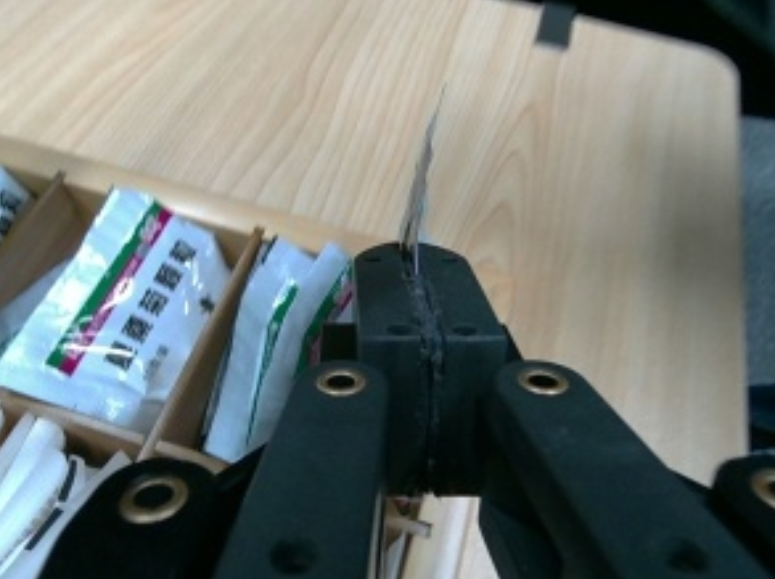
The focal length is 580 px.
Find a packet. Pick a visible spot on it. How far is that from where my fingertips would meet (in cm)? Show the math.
Where the fingertips would meet: pixel (416, 317), depth ≈ 11.2 cm
Packet: pixel (101, 345), depth ≈ 15.9 cm
Forward = object depth - fingertip depth = 15.9 - 11.2 = 4.7 cm
Right of the fingertips ≈ -8.3 cm
Down from the fingertips ≈ 0.9 cm
Total distance = sqrt(forward^2 + right^2 + down^2) = sqrt(4.7^2 + (-8.3)^2 + 0.9^2) = 9.6 cm
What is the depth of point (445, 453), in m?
0.090
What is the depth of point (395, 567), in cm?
13.4
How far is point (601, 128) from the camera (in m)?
0.324
